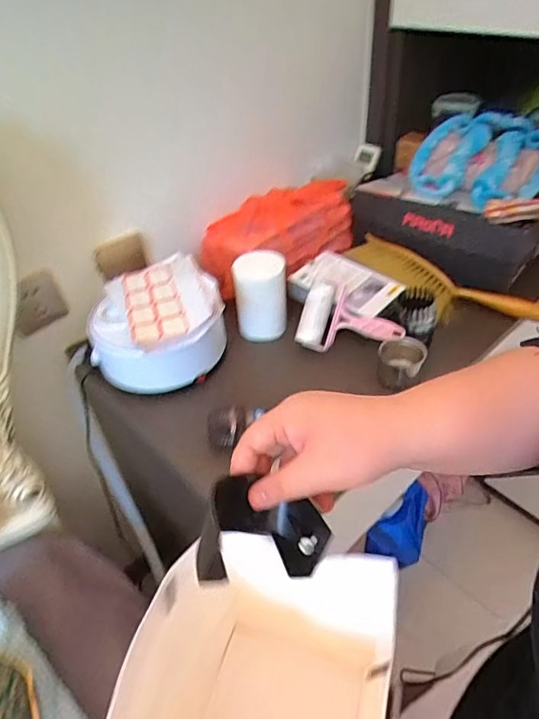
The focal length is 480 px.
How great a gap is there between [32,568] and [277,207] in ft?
2.350

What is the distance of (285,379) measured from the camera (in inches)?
35.12

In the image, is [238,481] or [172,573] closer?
[238,481]

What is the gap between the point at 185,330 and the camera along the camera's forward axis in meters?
0.656

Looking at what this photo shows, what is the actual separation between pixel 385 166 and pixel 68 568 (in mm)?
1056

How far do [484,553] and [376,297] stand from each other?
821 millimetres

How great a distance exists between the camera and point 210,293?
27.56 inches

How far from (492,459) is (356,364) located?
583 mm

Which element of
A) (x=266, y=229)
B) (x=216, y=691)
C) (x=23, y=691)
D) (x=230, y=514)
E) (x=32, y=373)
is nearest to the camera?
(x=230, y=514)

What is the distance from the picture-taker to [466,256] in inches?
32.88

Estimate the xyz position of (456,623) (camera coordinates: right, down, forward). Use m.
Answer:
(0.468, 0.662, 1.203)

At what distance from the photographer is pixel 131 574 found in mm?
1052

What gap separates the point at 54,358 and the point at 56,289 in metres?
0.274

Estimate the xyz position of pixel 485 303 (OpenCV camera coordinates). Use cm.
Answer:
(37.3, -9.7, 82.7)

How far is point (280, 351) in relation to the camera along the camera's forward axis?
0.875 meters

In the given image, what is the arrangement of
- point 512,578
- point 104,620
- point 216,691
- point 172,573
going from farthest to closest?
point 512,578
point 104,620
point 216,691
point 172,573

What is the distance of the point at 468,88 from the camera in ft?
3.896

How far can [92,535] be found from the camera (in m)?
1.071

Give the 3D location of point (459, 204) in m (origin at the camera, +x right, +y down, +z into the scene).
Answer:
(0.339, -0.276, 0.856)

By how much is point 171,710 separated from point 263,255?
0.587 m

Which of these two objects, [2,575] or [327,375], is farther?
[327,375]

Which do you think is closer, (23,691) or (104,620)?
(23,691)

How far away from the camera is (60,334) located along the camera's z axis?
3.214ft
